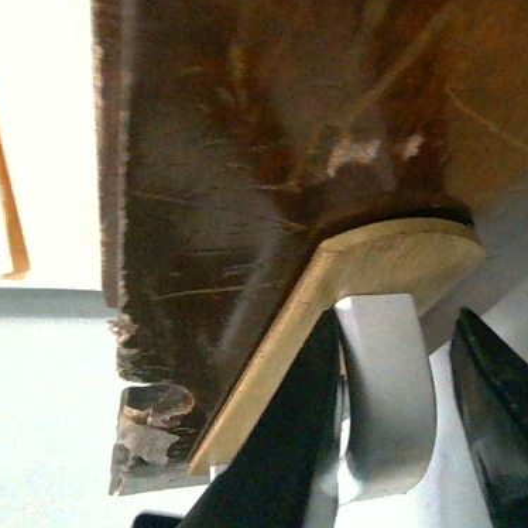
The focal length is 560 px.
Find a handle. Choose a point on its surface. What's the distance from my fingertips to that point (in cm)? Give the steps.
Where the fingertips would meet: at (372, 322), depth ≈ 10.0 cm
Handle: at (383, 394), depth ≈ 8.9 cm
Ahead = object depth - fingertip depth = 8.9 - 10.0 = -1.1 cm
Right of the fingertips ≈ 0.1 cm
Down from the fingertips ≈ 0.9 cm
Total distance = √(ahead² + right² + down²) = √((-1.1)² + 0.1² + 0.9²) = 1.4 cm
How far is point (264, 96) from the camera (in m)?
0.063
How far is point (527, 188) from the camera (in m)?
0.086
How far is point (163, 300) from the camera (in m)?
0.096
